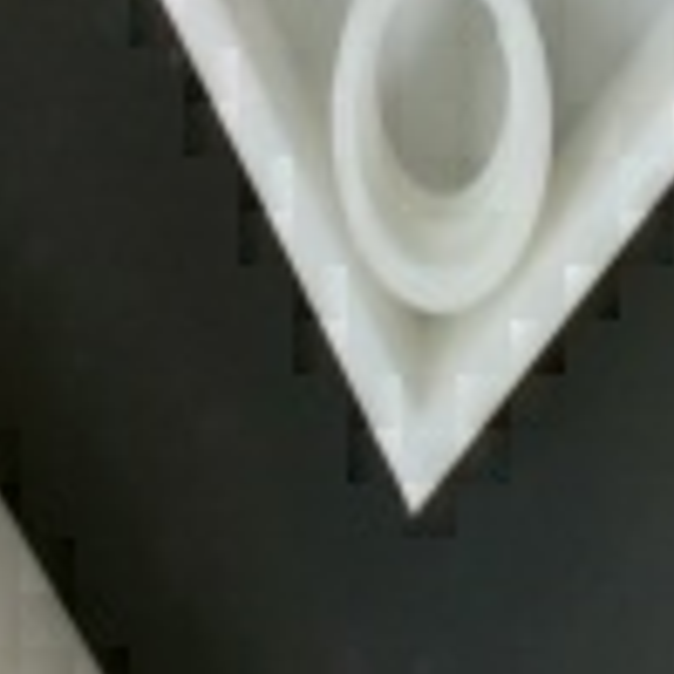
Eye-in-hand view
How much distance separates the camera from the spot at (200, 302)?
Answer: 19.5 cm
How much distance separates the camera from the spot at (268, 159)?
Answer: 15.9 cm
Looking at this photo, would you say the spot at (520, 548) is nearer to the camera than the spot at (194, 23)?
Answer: no
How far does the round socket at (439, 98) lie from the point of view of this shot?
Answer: 18.4 cm
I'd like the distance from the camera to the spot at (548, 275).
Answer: 16.1 cm
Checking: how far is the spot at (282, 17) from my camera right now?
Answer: 18.4 cm
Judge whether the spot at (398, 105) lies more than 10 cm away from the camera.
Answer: yes
